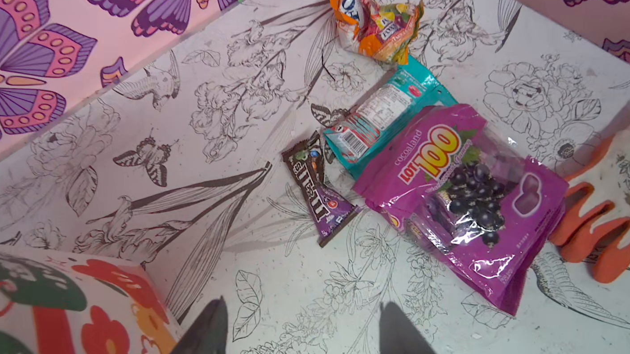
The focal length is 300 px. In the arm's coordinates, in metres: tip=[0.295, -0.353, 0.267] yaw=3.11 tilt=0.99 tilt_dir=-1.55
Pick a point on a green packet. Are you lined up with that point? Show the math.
Green packet: at (364, 132)
Where the gripper would land if lowered straight down: (324, 325)
Error right in the image ≈ 0.058 m
Error up in the image ≈ 0.196 m
Image right, in the arm's axes = (cos(yaw), sin(yaw)) = (cos(3.11), sin(3.11)) = (-1.000, 0.032)
Image up, in the arm's axes = (-sin(yaw), cos(yaw)) = (-0.032, -1.000)
Move = error right * image right + error up * image up = 0.058 * (-1.000, 0.032) + 0.196 * (-0.032, -1.000) = (-0.064, -0.194) m
New position = tip + move = (0.295, -0.353) + (-0.064, -0.194) = (0.231, -0.547) m
Length of the move = sqrt((-0.064)^2 + (-0.194)^2) = 0.204 m
Lined up (within 0.02 m)? 0.204 >= 0.02, so no
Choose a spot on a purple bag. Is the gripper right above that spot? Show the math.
Purple bag: at (476, 201)
Where the gripper would land if lowered straight down: (324, 325)
Error right in the image ≈ 0.150 m
Error up in the image ≈ 0.095 m
Image right, in the arm's axes = (cos(yaw), sin(yaw)) = (cos(3.11), sin(3.11)) = (-1.000, 0.032)
Image up, in the arm's axes = (-sin(yaw), cos(yaw)) = (-0.032, -1.000)
Move = error right * image right + error up * image up = 0.150 * (-1.000, 0.032) + 0.095 * (-0.032, -1.000) = (-0.153, -0.090) m
New position = tip + move = (0.295, -0.353) + (-0.153, -0.090) = (0.142, -0.443) m
Length of the move = sqrt((-0.153)^2 + (-0.090)^2) = 0.178 m
Lined up (within 0.02 m)? 0.178 >= 0.02, so no
